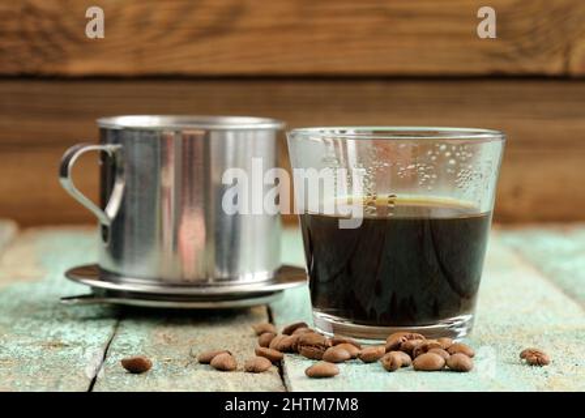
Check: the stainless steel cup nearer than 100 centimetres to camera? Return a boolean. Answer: True
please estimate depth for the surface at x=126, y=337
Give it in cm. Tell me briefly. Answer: 57.0 centimetres from the camera.
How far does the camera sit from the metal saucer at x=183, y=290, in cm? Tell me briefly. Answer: Approximately 58.7 centimetres.
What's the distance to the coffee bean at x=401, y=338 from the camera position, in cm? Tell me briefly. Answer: 53.9 centimetres.
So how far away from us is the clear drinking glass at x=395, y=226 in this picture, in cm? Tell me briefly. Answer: 54.9 centimetres, roughly.
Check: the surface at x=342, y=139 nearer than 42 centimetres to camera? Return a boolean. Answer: False
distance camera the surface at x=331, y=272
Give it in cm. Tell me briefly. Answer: Maybe 56.2 centimetres.
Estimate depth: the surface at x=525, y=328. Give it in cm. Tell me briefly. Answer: About 59.0 centimetres from the camera.
